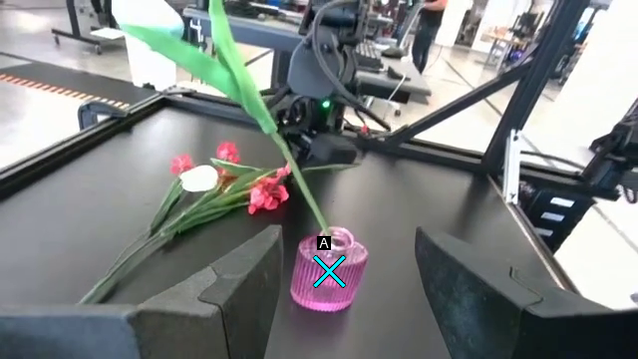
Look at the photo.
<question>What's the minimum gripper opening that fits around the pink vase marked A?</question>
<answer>0.067 m</answer>
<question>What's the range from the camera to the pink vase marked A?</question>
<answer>0.303 m</answer>
